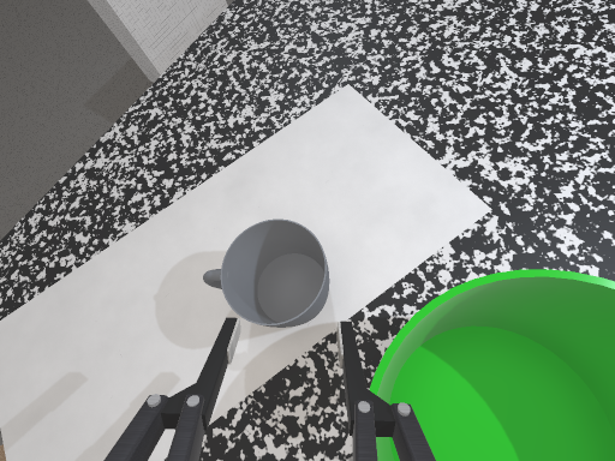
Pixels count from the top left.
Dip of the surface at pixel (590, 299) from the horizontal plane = 86°
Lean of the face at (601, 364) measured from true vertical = 13°
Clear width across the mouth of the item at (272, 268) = 8.3 cm
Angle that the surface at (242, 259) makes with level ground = 86°
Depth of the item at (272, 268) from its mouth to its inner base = 7.2 cm
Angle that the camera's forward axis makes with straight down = 24°
